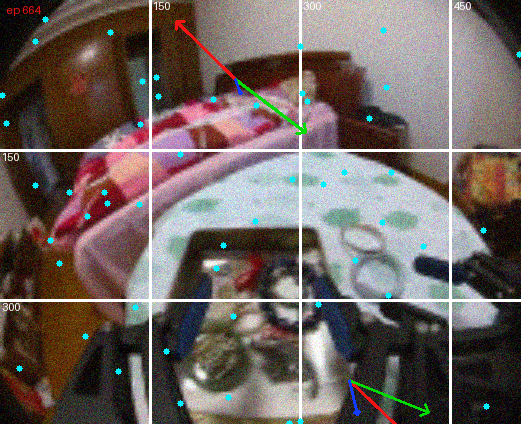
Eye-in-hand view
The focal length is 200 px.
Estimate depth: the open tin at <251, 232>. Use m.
0.23 m.
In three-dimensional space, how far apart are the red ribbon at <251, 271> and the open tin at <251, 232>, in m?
0.04 m.
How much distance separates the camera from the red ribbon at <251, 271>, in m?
0.22 m.
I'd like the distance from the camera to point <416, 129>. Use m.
1.21 m.
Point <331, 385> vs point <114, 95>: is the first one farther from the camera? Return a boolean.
False
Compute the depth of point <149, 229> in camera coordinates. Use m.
0.71 m.
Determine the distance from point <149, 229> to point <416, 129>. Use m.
2.05 m.
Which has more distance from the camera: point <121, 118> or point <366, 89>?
Point <121, 118>.
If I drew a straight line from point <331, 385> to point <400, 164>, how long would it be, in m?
1.99 m.
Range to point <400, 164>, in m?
1.50 m.
